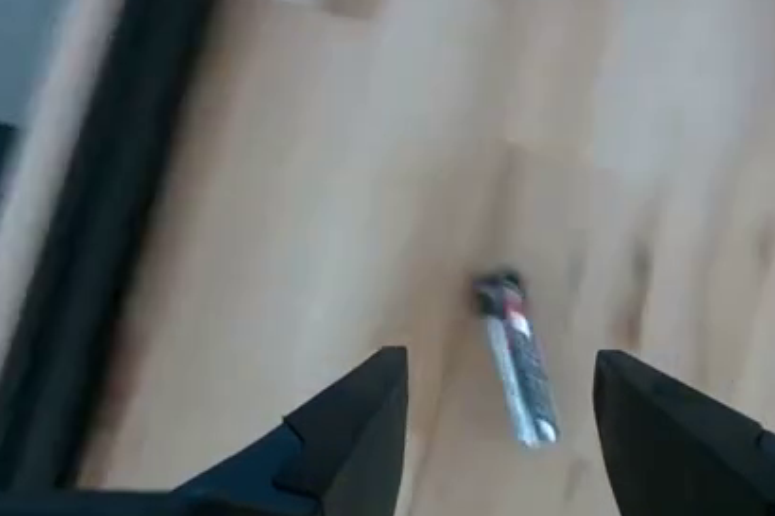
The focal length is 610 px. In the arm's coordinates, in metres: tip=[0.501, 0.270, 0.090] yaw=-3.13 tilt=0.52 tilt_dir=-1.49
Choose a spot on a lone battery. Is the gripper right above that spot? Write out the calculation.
Lone battery: at (516, 360)
Where the gripper would land: (493, 377)
Error right in the picture ≈ 0.007 m
Error up in the picture ≈ 0.005 m
Picture right, in the arm's axes = (cos(yaw), sin(yaw)) = (cos(-3.13), sin(-3.13)) = (-1.000, -0.012)
Picture up, in the arm's axes = (-sin(yaw), cos(yaw)) = (0.012, -1.000)
Move = error right × picture right + error up × picture up = 0.007 × (-1.000, -0.012) + 0.005 × (0.012, -1.000) = (-0.007, -0.005) m
Goal = tip + move = (0.501, 0.270) + (-0.007, -0.005) = (0.494, 0.265) m
Distance to move = √((-0.007)² + (-0.005)²) = 0.009 m
Lined up (within 0.02 m)? 0.009 < 0.02, so yes
